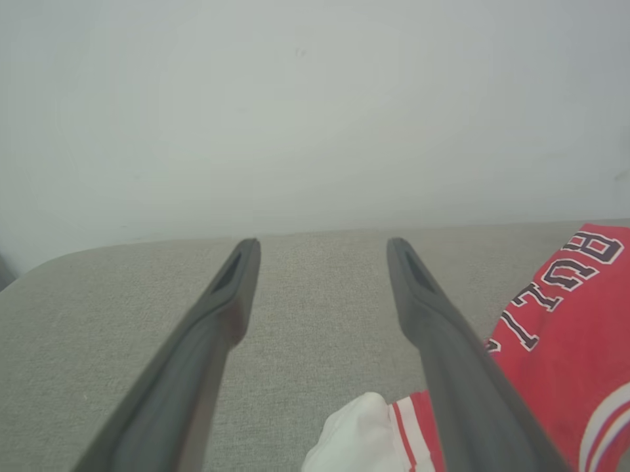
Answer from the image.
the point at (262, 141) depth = 59.2 centimetres
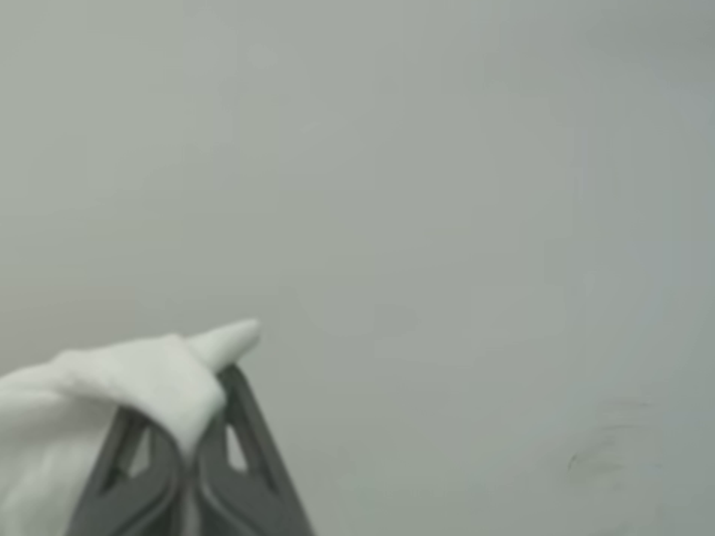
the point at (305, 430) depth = 65.2 centimetres
